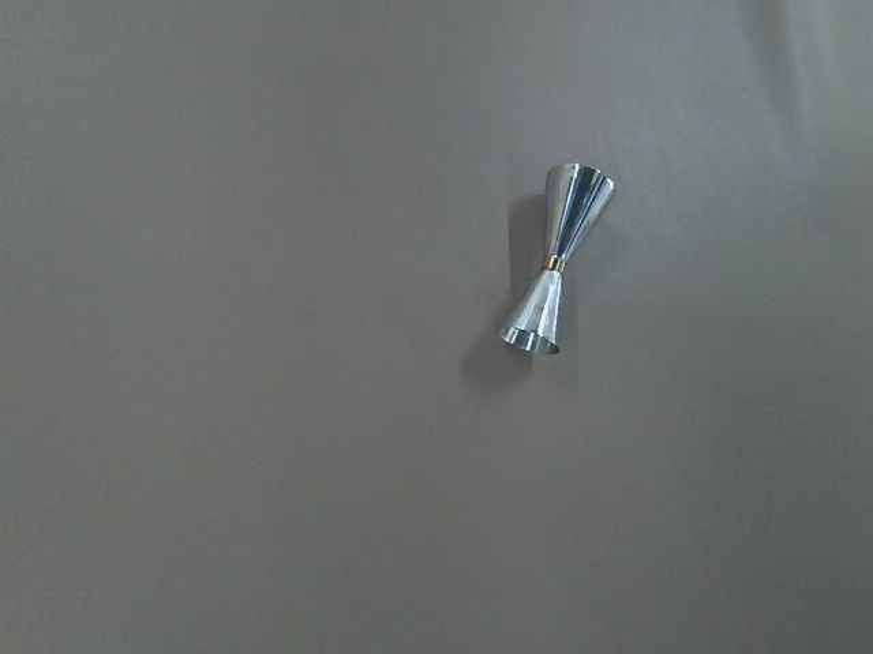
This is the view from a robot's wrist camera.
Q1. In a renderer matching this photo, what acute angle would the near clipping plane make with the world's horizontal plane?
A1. ~18 degrees

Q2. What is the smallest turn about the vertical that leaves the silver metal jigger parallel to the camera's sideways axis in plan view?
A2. ~74 degrees

